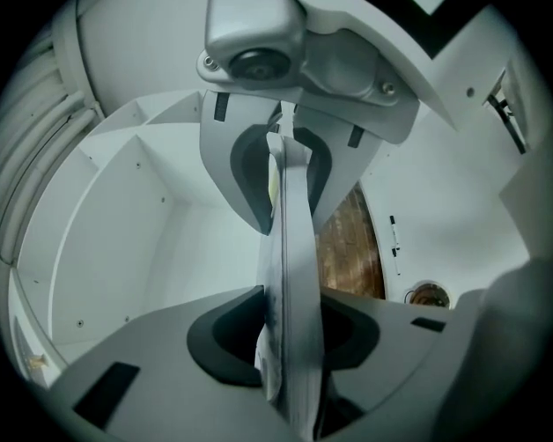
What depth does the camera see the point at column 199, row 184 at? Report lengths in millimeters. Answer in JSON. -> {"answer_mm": 295}
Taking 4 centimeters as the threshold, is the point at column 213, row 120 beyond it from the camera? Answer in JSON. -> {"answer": true}
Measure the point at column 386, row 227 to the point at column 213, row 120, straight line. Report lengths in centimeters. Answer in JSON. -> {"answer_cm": 63.0}
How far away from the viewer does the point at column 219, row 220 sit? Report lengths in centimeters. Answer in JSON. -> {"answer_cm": 36.3}
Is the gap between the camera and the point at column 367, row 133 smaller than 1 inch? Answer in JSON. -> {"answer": false}
